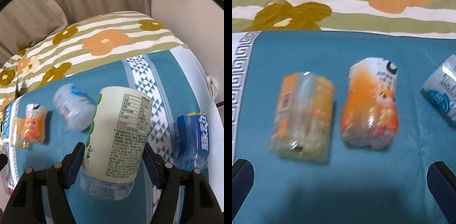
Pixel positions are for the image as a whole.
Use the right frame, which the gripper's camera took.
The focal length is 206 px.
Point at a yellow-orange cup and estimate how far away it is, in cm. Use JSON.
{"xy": [303, 122], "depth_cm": 18.4}
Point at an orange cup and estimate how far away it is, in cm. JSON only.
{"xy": [371, 112], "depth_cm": 19.0}
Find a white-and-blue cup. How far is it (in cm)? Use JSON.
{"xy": [455, 92], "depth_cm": 21.6}
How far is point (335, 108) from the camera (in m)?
0.253
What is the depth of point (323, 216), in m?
0.200
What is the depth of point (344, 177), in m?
0.220
